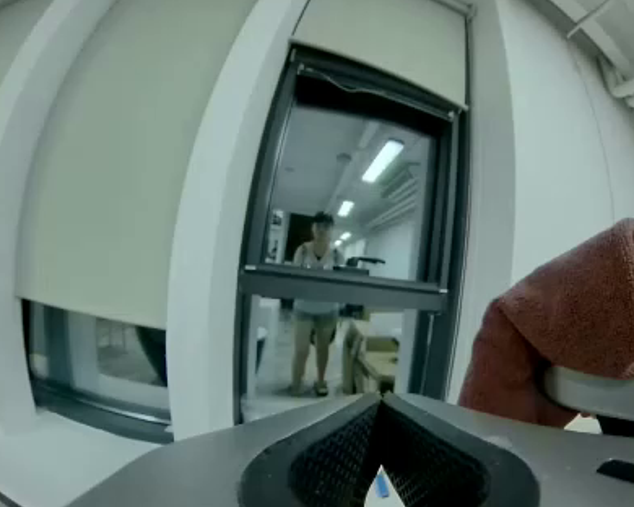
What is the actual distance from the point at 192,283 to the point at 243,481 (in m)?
0.50

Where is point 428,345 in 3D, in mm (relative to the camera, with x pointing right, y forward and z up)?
(455, 905, -386)

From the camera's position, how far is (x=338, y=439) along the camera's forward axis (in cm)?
7.1

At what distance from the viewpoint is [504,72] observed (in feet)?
2.12

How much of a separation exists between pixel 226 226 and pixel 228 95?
30.3 centimetres

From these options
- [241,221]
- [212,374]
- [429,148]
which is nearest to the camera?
[212,374]

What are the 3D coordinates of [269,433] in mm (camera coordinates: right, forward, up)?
(-18, 69, -57)

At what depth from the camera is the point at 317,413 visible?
0.08 metres

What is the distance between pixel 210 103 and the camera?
1.709 ft

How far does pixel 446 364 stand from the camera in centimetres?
76.6

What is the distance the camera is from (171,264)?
0.49 meters

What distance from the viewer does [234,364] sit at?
790mm

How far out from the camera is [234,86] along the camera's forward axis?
527mm

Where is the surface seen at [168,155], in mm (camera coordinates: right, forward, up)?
(-419, 645, 272)

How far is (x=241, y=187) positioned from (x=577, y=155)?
4.283ft

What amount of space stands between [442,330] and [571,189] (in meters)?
0.78

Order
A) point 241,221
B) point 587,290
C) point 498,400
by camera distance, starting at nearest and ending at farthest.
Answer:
1. point 587,290
2. point 498,400
3. point 241,221

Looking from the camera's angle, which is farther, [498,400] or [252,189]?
[252,189]

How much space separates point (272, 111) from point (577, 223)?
121.9cm

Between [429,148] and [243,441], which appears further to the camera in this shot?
[429,148]

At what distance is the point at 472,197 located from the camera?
79.4cm

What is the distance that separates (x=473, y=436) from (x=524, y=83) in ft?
3.85

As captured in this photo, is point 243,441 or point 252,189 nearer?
point 243,441
